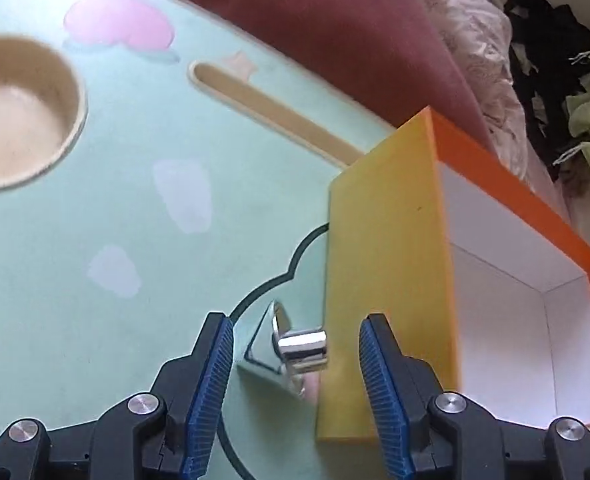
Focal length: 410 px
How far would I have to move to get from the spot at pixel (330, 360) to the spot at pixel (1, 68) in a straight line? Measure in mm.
Straight line: 180 mm.

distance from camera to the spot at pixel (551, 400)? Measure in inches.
9.7 in, roughly.

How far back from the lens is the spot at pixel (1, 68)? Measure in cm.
12.6 cm.

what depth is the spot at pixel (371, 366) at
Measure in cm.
Around 10.1 cm.

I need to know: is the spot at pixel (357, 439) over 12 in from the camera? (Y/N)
N

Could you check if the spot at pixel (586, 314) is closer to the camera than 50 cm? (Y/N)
Y

